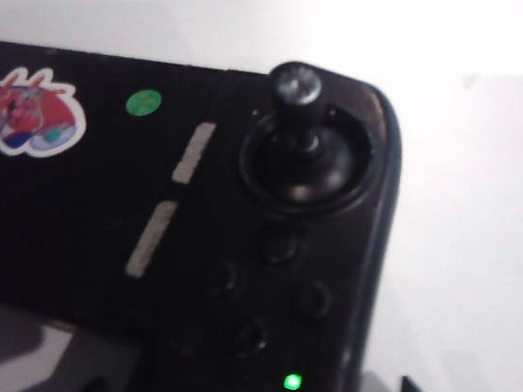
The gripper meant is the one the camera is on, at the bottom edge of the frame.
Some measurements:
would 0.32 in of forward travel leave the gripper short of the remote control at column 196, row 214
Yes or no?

yes

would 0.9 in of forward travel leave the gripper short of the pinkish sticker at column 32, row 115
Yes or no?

yes

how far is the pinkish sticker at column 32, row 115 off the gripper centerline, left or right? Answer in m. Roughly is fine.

left: 0.07 m

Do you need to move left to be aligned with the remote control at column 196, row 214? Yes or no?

yes

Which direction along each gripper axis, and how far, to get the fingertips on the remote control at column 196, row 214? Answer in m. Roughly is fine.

left: 0.01 m / up: 0.03 m / forward: 0.02 m

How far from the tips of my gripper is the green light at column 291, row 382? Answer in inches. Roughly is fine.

1 in

